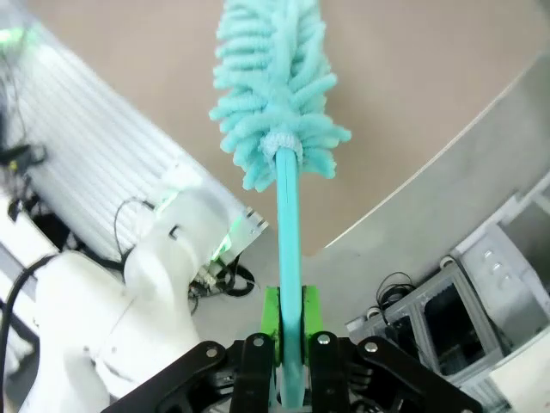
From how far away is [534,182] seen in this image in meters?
1.192

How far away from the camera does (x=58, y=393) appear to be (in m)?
0.254

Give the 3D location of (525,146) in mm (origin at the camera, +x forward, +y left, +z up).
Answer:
(1124, -1226, 327)

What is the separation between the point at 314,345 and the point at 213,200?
555 millimetres

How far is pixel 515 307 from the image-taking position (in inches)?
39.16

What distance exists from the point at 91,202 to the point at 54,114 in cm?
25.1

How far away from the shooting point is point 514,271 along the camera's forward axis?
1.062 metres

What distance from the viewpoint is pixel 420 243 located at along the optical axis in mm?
1431

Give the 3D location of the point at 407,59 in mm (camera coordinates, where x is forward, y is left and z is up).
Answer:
(357, -182, 209)

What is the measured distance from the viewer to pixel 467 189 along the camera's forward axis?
127.7 centimetres

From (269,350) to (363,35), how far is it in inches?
15.75

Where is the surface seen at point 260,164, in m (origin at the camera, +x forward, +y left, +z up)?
(0.160, 0.006, 0.026)

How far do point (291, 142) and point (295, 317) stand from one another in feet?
0.253

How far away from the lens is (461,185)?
1.274 metres

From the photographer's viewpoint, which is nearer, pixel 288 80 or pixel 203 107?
pixel 288 80

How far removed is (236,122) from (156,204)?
54.4 centimetres

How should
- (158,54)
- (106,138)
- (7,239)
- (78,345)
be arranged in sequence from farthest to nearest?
1. (7,239)
2. (106,138)
3. (158,54)
4. (78,345)

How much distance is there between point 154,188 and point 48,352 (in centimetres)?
44.1

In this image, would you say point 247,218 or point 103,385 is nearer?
point 103,385

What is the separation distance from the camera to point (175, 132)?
1.476 ft

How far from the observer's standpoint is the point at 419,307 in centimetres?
138.2

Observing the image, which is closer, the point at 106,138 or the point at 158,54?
the point at 158,54

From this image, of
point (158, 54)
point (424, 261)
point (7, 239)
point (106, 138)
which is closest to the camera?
point (158, 54)
